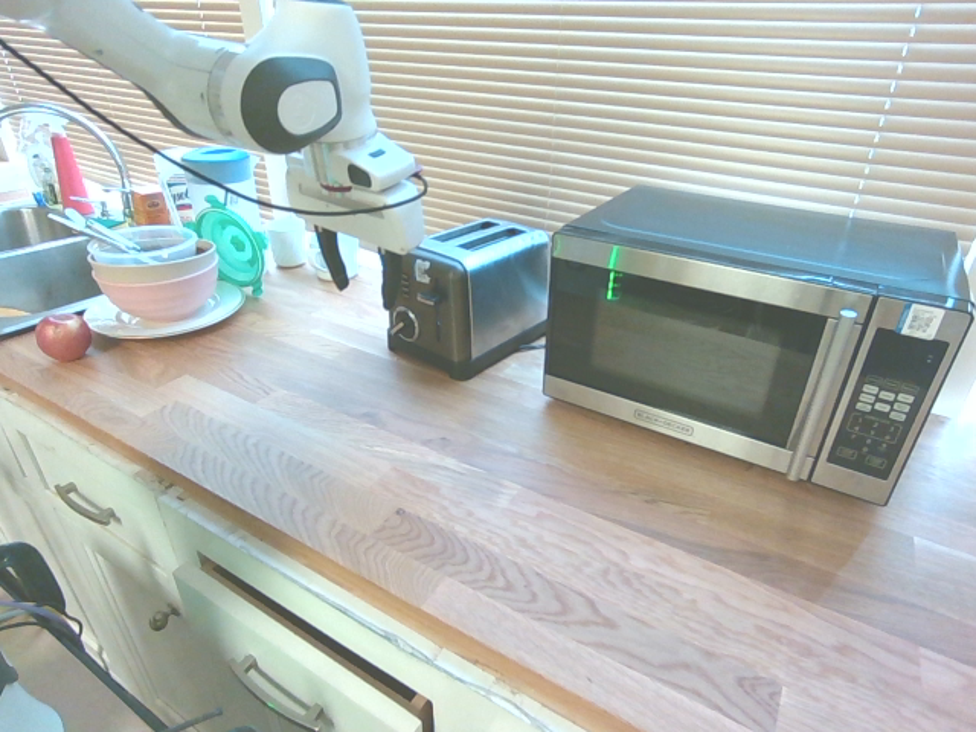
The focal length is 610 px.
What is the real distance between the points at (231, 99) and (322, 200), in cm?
19.7
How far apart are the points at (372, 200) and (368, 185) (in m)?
0.036
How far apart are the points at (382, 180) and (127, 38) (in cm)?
24.8
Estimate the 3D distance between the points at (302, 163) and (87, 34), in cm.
24.8
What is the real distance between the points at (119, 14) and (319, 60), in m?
0.165
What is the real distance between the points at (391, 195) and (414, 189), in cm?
3.3
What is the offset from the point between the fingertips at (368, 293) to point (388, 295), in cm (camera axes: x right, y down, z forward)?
3.3, 0.7, -4.2
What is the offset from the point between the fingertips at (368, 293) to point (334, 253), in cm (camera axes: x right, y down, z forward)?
-3.9, -4.9, -2.2
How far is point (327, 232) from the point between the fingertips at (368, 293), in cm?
9.4
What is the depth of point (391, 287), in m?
0.764
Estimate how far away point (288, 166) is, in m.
0.736
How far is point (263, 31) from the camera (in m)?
0.558
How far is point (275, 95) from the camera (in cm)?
53.8
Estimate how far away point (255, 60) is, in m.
0.534
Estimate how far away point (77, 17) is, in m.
0.481
